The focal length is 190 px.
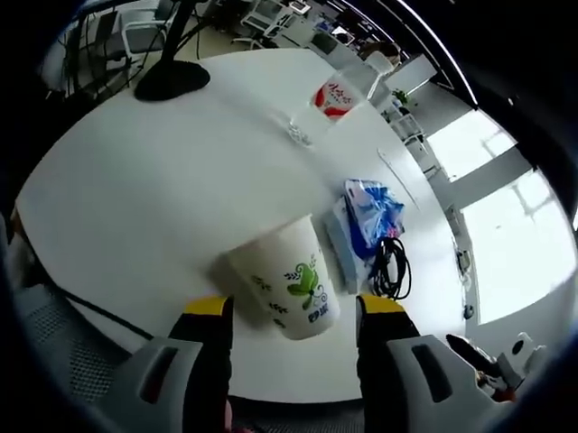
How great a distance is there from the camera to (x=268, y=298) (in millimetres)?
111

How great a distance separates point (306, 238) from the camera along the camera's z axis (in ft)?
0.386

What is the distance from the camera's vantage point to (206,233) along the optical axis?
14.2 cm

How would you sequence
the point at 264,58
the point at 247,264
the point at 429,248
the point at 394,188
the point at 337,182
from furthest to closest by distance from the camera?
the point at 429,248, the point at 394,188, the point at 264,58, the point at 337,182, the point at 247,264

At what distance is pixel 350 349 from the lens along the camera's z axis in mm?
179

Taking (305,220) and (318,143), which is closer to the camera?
(305,220)

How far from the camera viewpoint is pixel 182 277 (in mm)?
117

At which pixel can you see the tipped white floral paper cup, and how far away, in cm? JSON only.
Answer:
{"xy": [289, 284], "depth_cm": 10.9}

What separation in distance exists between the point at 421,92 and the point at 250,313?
6553 millimetres

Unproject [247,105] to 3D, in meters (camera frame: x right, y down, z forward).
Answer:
(-0.066, -0.155, 0.232)

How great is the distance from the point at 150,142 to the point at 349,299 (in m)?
0.276

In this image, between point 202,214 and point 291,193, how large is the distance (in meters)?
0.104

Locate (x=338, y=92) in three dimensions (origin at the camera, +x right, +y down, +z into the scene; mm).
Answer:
(51, -145, 188)

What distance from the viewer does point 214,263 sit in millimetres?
136

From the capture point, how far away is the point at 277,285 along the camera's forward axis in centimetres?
10.8

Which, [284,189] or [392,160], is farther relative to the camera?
[392,160]

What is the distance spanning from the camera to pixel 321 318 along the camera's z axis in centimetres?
11.6

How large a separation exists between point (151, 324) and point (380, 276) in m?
0.261
